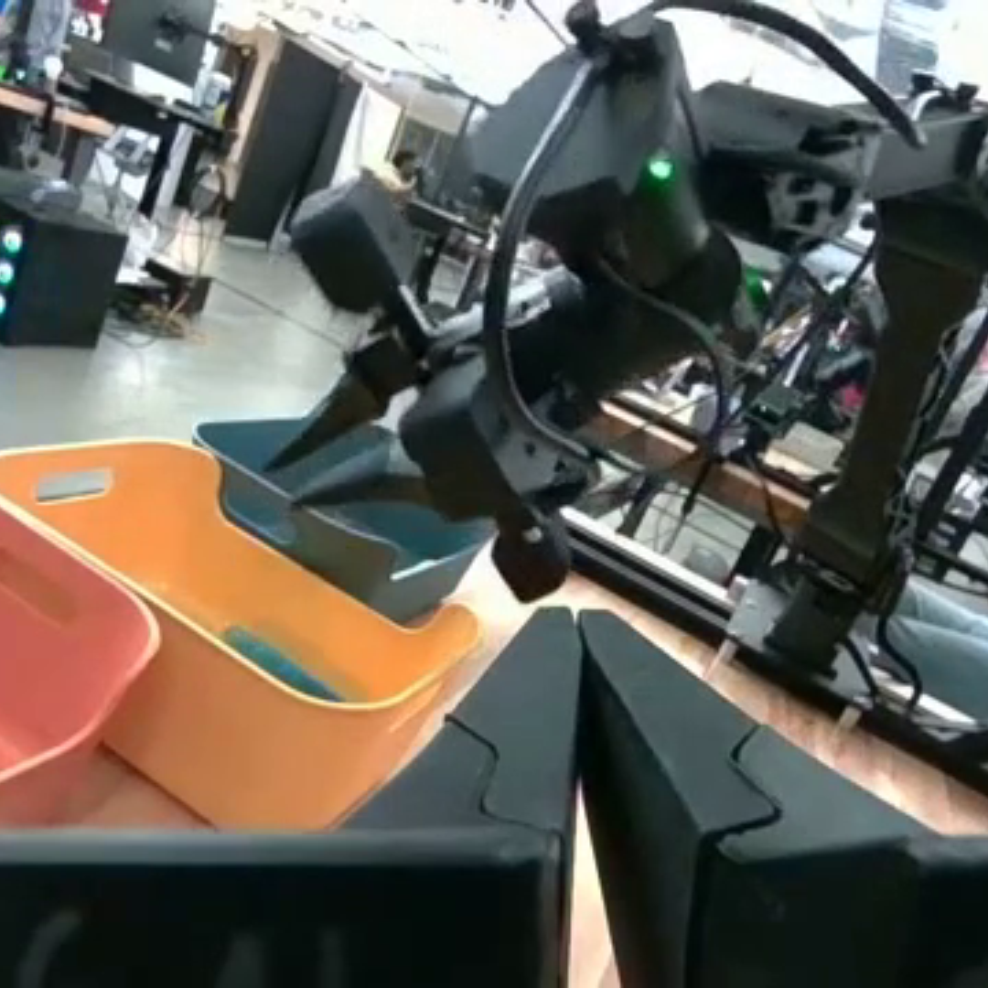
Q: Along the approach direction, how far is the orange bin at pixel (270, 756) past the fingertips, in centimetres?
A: approximately 16.6 centimetres
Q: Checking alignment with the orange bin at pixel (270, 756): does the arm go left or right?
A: left
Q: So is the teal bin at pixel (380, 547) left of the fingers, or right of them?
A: left
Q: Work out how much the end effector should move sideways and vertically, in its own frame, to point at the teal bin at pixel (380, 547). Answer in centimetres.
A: 7.6 centimetres left / 12.2 centimetres down
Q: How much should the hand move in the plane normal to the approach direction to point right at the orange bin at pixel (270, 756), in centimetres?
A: 9.3 centimetres left / 13.5 centimetres down
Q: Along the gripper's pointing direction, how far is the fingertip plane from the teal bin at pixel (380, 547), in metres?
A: approximately 0.325 metres
